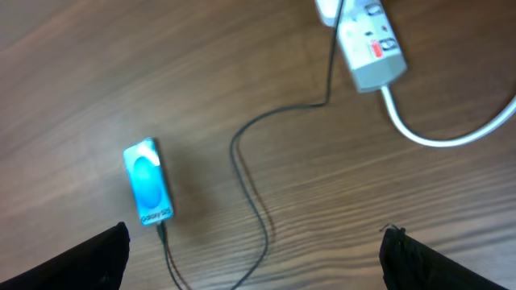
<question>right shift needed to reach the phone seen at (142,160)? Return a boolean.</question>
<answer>False</answer>
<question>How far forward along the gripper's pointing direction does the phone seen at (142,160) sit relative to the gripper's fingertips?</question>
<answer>Approx. 336 mm.</answer>
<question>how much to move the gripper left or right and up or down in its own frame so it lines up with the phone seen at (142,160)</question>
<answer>203 mm left, 148 mm down.</answer>
